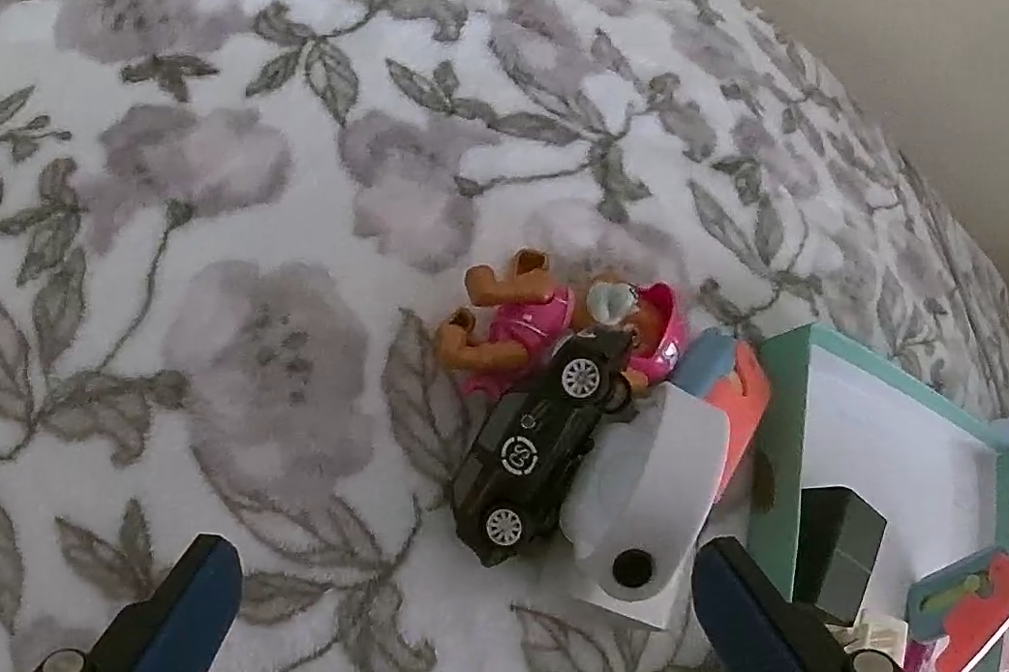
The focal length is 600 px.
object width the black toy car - 2.7 centimeters.
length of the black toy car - 6.9 centimeters.
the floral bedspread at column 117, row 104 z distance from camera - 16.5 centimeters.
